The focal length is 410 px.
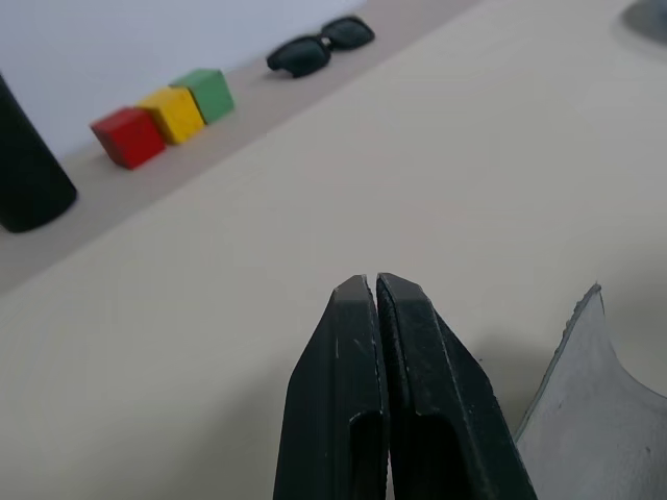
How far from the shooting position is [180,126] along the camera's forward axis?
16.44 inches

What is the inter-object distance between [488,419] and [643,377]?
0.385ft

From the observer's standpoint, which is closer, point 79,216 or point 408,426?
point 408,426

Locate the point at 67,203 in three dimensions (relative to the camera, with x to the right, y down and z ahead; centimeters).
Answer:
(-24.1, -4.5, 36.8)

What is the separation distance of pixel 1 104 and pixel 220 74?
0.199 meters

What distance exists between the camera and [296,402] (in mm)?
63

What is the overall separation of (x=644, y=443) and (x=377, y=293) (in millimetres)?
111

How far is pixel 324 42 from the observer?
51.5cm

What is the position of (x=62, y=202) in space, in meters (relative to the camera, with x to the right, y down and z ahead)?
(-0.244, -0.045, 0.364)

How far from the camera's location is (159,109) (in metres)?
0.398

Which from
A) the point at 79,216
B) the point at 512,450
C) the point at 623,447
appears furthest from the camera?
the point at 79,216

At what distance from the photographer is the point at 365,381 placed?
61mm

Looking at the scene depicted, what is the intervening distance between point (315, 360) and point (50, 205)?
1.260ft

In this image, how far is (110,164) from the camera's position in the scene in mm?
422

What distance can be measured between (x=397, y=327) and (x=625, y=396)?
11.1 centimetres

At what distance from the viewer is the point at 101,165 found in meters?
0.424

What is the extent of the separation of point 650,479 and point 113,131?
0.438m

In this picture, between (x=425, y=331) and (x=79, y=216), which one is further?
(x=79, y=216)

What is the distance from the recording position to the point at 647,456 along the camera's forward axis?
0.126 meters

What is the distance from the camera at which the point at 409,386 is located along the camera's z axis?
61 mm

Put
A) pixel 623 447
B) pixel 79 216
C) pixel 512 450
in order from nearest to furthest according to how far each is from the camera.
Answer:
pixel 512 450 < pixel 623 447 < pixel 79 216

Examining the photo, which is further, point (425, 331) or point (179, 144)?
point (179, 144)

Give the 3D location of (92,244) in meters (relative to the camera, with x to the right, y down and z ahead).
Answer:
(-0.183, -0.007, 0.308)
